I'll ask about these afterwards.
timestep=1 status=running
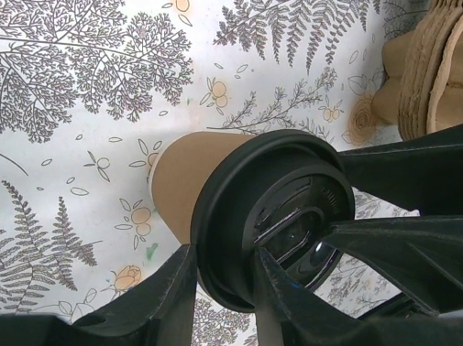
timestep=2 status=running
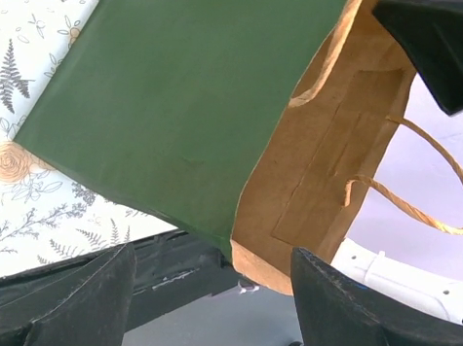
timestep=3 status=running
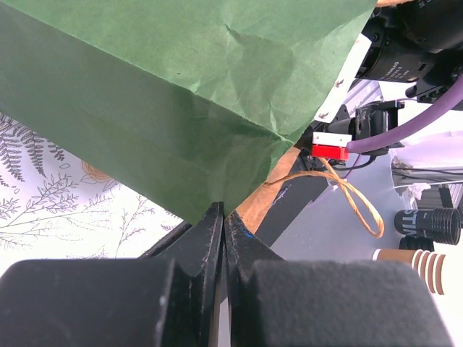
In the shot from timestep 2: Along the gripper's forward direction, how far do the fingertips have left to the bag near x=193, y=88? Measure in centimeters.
9.8

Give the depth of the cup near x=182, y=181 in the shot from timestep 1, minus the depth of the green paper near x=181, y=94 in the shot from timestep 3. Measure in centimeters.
6.0

